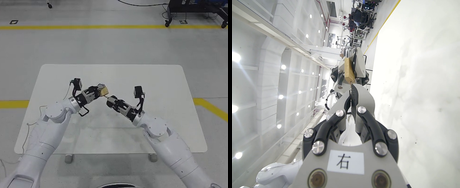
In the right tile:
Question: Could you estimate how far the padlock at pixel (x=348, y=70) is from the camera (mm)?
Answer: 130 millimetres.

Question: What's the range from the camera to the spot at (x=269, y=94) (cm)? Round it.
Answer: 298 centimetres.

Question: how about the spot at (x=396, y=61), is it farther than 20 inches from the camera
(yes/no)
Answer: No.

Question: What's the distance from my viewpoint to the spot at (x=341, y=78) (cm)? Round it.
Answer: 18 centimetres.

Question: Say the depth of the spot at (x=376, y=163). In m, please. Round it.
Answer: 0.05 metres.

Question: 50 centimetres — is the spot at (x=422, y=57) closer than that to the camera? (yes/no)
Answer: Yes.

